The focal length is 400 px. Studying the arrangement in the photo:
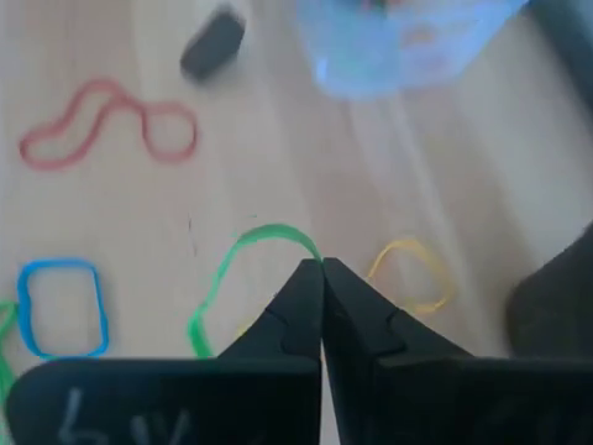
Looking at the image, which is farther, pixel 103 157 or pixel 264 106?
pixel 264 106

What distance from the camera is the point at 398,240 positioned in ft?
0.874

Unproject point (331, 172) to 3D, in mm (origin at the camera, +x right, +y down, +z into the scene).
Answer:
(24, -34, 279)

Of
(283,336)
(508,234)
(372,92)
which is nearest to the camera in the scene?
(283,336)

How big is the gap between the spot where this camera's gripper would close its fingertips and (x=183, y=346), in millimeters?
142

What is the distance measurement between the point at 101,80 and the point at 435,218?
0.836ft

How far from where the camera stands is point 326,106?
299mm

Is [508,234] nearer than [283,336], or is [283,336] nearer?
[283,336]

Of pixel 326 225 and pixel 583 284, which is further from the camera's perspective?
pixel 326 225

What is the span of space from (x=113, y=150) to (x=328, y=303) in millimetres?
229

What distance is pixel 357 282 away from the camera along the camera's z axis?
92 millimetres

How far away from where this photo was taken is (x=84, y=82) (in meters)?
0.280

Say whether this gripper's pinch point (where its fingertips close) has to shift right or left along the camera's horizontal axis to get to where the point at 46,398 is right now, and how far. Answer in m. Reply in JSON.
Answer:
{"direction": "left", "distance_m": 0.026}

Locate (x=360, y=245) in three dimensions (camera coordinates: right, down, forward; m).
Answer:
(0.040, 0.015, 0.261)

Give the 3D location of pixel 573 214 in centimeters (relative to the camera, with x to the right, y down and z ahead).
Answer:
(19.5, -0.6, 29.2)

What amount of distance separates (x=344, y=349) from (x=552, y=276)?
0.186 meters

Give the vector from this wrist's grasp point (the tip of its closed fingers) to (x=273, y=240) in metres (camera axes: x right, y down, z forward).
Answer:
(-0.019, -0.007, 0.145)

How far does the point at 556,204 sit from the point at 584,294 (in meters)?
0.133

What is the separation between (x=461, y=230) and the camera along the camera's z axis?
27.5cm

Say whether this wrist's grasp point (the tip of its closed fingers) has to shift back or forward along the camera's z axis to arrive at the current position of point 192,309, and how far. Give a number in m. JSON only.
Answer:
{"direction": "forward", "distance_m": 0.122}

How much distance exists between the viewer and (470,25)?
0.260 metres

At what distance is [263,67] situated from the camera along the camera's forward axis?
1.003 ft

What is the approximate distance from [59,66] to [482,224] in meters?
0.320

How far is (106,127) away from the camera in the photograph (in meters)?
0.268

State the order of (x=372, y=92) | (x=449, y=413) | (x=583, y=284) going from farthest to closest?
(x=372, y=92) > (x=583, y=284) > (x=449, y=413)

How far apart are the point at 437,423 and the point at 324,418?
19.7 cm

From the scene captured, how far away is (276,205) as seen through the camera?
264mm
